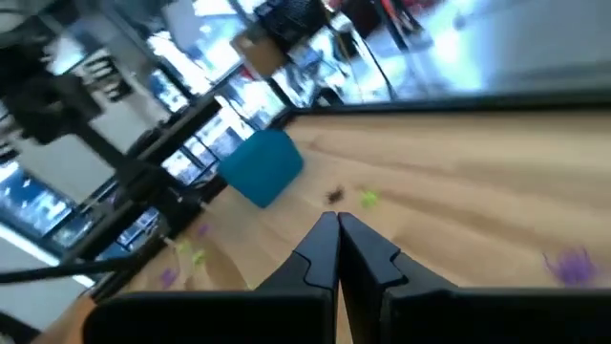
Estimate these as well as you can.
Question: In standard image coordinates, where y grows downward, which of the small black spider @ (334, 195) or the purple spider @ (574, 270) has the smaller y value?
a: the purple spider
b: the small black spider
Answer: b

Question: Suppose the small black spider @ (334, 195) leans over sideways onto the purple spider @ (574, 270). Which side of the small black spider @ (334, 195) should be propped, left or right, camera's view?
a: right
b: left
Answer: a

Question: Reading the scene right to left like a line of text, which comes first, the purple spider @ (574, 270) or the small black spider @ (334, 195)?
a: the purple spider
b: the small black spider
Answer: a

